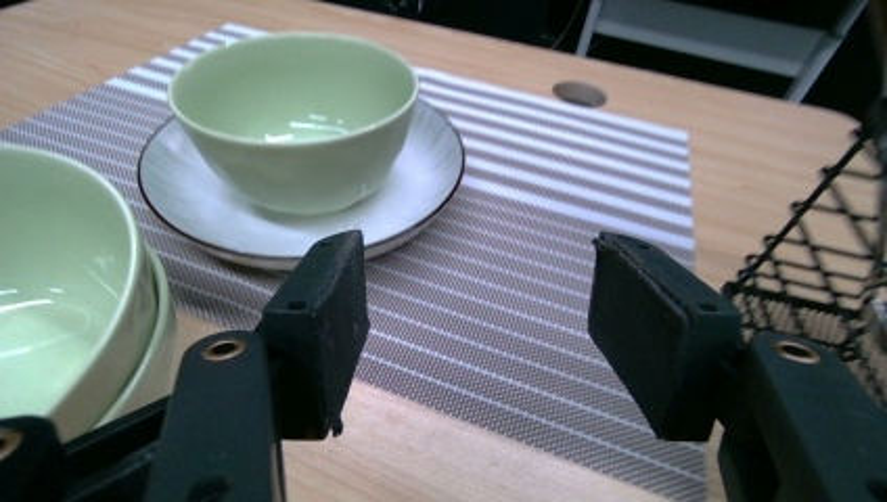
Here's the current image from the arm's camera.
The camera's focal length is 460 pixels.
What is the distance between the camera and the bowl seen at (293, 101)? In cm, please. ~28.2 cm.
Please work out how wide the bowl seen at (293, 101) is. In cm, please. ~10.0 cm.
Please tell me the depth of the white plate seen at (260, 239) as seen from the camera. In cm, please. ~24.1 cm.
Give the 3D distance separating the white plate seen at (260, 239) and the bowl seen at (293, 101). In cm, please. ~9.6 cm.
